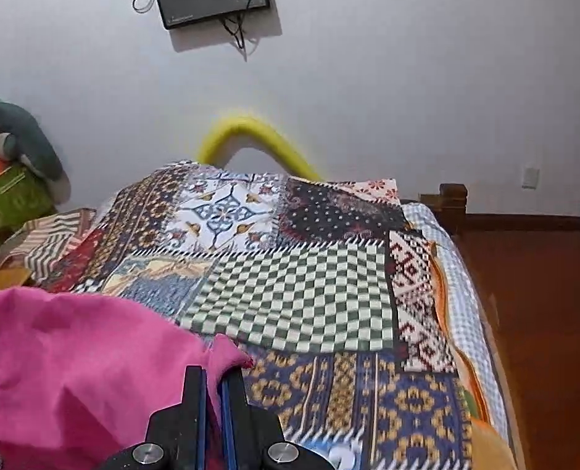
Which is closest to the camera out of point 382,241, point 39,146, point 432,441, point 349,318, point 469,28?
point 432,441

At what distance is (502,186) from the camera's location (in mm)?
1517

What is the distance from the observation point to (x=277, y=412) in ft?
1.15

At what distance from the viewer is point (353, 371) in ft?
1.32

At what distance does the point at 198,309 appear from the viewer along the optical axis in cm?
47.9

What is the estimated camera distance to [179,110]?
57.20 inches

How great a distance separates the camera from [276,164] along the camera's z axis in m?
1.54

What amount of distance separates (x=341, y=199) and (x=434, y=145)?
97.1 centimetres

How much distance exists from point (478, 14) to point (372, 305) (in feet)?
4.38

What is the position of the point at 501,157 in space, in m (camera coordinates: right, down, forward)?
(0.928, -0.356, 1.449)

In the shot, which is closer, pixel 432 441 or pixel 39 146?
pixel 432 441

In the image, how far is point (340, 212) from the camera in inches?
25.34

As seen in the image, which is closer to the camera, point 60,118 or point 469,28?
point 469,28

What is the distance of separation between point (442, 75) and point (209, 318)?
1.32 metres

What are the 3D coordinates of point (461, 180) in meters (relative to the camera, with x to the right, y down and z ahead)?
(0.749, -0.252, 1.528)

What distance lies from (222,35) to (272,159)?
1.764 ft

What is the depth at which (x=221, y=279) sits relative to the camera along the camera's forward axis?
56.1cm

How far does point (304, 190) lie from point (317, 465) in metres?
0.68

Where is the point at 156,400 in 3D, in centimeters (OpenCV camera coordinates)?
(-5.0, 6.3, 12.9)

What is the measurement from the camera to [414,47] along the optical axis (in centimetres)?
126.3

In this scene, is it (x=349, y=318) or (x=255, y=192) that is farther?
(x=255, y=192)

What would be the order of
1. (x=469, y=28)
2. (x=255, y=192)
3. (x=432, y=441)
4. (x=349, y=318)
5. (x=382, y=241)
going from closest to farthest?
1. (x=432, y=441)
2. (x=349, y=318)
3. (x=382, y=241)
4. (x=255, y=192)
5. (x=469, y=28)

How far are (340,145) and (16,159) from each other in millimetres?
1442
